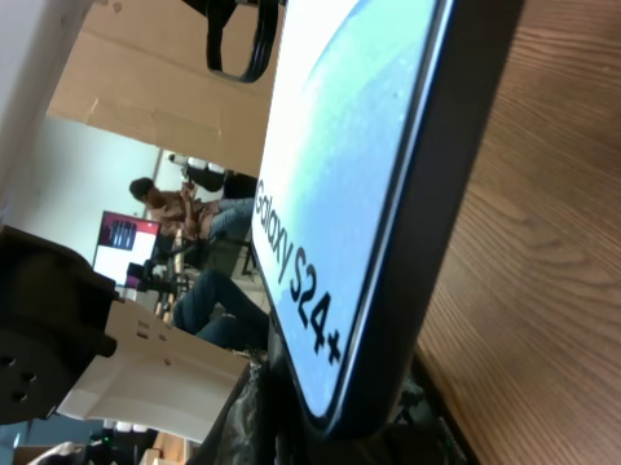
The distance from the camera to pixel 175,282 is eight feet.
Pixel 89,168 has a depth from the camera of eleven feet.
Between pixel 502,213 and pixel 137,203, the one that comes first in depth is pixel 502,213.
Relative to the camera, pixel 93,154 sits at a depth of eleven feet.
